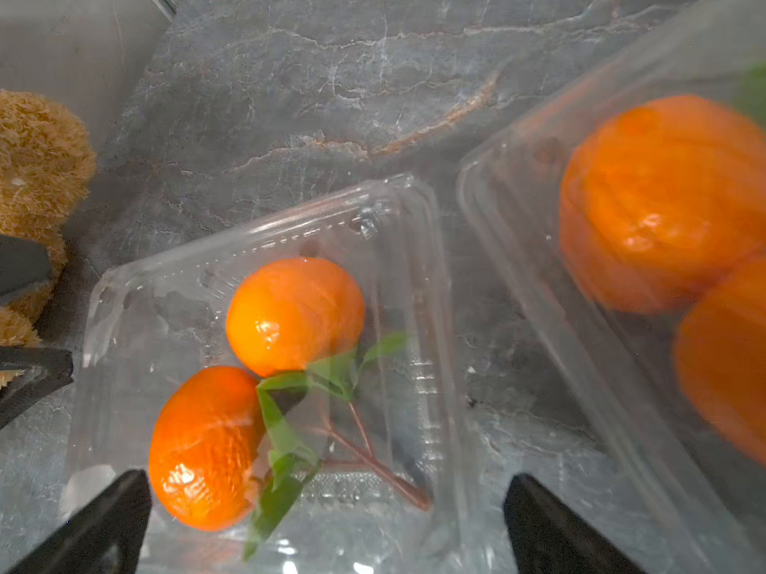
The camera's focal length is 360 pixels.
(1) Which half of a non-mirrored copy of this photo contains the orange @ [673, 179], right or left?
Solution: Right
(2) If the gripper slid straight sideways into the orange @ [673, 179], which side of the orange @ [673, 179], as the camera sees it, would take the hit, left or right?
Solution: Left
